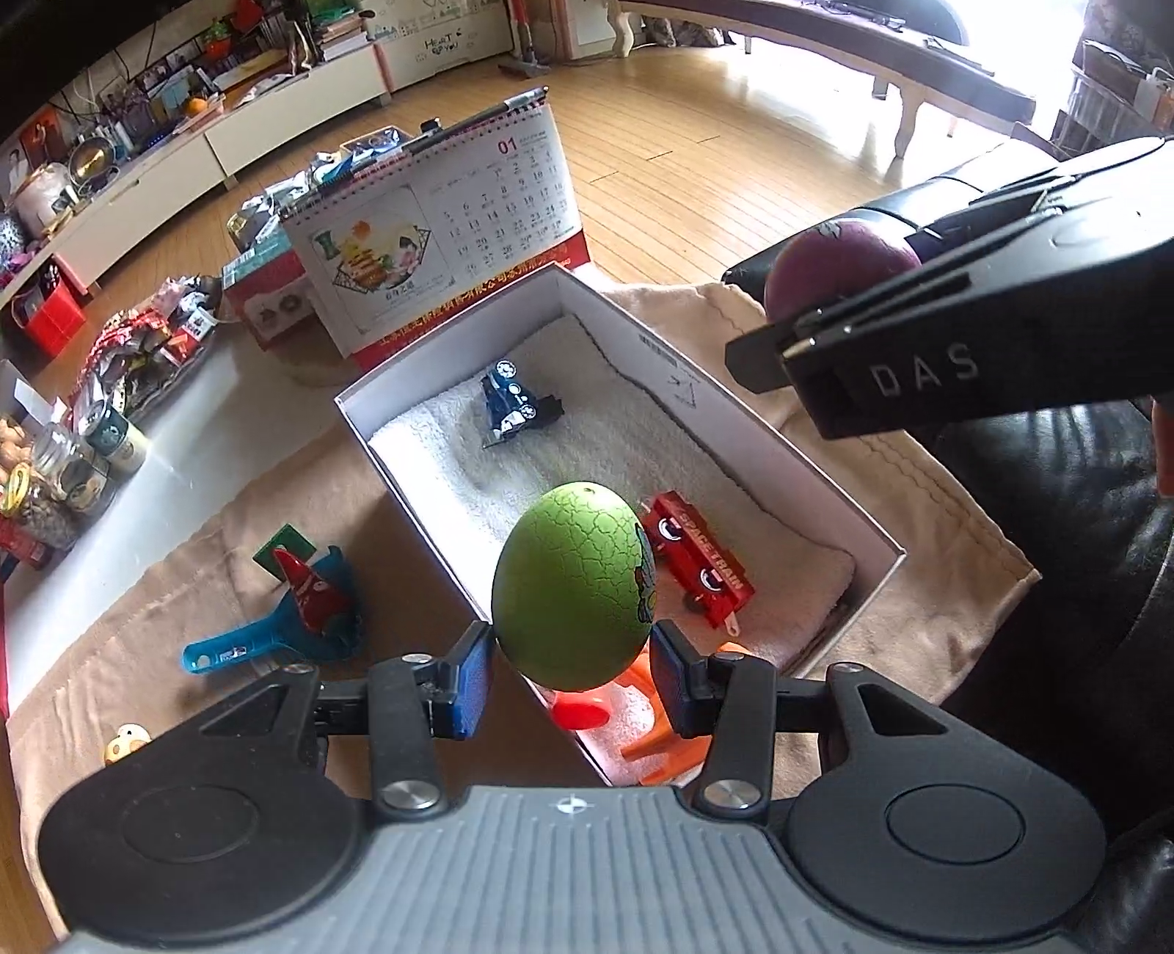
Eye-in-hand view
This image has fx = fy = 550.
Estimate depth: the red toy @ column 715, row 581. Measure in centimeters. Maybe 31.0 centimeters.
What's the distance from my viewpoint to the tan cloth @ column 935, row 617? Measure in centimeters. Looks like 33.7 centimeters.
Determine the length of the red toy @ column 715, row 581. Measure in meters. I'd put the red toy @ column 715, row 581 at 0.086 meters.
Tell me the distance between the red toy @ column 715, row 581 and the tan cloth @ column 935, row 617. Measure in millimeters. Straight line: 193 millimeters.
